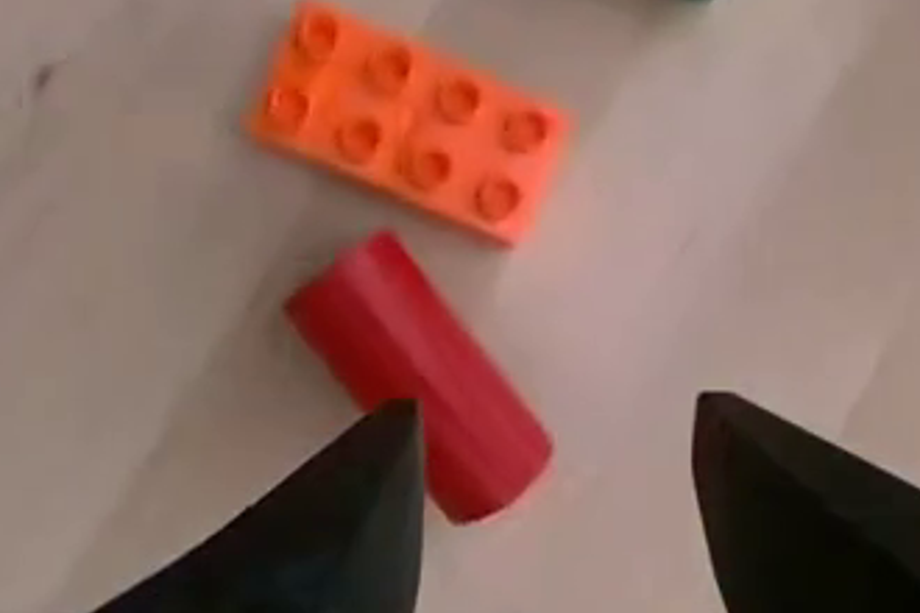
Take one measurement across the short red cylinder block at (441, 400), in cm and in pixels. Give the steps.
Physical size ≈ 6.2 cm
Edges: (331, 264), (519, 496)
Size in the image = sqrt((519 - 331)^2 + (496 - 264)^2) = 299 px
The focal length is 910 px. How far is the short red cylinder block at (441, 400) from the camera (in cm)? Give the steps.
Distance from the camera = focal length * physical size / size in the image = 910 * 6.2 / 299 = 18.9 cm
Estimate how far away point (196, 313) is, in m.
0.205
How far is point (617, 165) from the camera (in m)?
0.220
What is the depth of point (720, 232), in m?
0.224
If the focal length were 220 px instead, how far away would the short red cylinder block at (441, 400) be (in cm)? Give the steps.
Distance from the camera = focal length * physical size / size in the image = 220 * 6.2 / 299 = 4.6 cm
